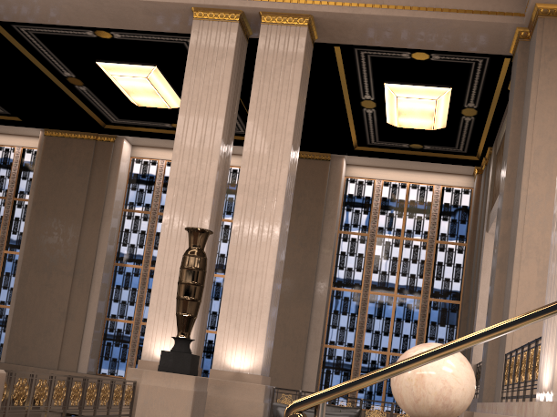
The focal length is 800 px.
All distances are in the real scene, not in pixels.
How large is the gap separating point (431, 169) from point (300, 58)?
296 inches

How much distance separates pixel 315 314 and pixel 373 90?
17.8 feet

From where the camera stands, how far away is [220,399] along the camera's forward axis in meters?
10.6

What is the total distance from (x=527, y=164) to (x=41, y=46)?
9.19m

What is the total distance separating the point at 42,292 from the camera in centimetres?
1883

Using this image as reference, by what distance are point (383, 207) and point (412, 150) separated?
1.56 m

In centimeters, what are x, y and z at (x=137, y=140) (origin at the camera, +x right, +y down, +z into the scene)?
(-338, -160, 1962)

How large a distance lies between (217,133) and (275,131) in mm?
857

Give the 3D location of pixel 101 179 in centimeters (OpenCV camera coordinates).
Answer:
(-418, -66, 1931)

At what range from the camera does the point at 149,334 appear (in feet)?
37.0

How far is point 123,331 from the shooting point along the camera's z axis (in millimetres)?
18972

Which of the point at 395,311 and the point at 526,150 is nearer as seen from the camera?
the point at 526,150

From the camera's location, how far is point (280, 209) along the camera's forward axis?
11.4 m

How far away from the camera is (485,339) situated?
3.72 m

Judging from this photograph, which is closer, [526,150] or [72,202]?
[526,150]

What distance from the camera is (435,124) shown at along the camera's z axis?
15.6 m

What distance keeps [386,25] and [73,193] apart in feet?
32.8

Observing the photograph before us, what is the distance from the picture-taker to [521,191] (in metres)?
10.3

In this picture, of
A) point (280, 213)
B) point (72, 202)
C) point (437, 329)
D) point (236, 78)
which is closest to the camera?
point (280, 213)

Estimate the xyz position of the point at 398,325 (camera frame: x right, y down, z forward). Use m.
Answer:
(2.74, 2.66, 18.02)

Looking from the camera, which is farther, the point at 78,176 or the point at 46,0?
the point at 78,176

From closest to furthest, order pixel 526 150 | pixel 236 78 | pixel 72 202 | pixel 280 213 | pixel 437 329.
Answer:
1. pixel 526 150
2. pixel 280 213
3. pixel 236 78
4. pixel 437 329
5. pixel 72 202

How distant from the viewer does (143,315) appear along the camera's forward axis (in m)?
19.0
